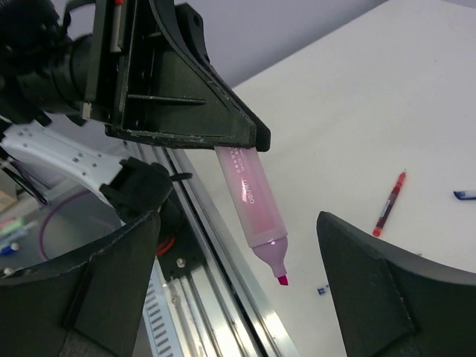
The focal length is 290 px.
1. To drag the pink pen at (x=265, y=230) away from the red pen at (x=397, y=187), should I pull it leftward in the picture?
yes
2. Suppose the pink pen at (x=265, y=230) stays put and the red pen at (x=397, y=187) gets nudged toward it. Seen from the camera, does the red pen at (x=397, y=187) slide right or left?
left
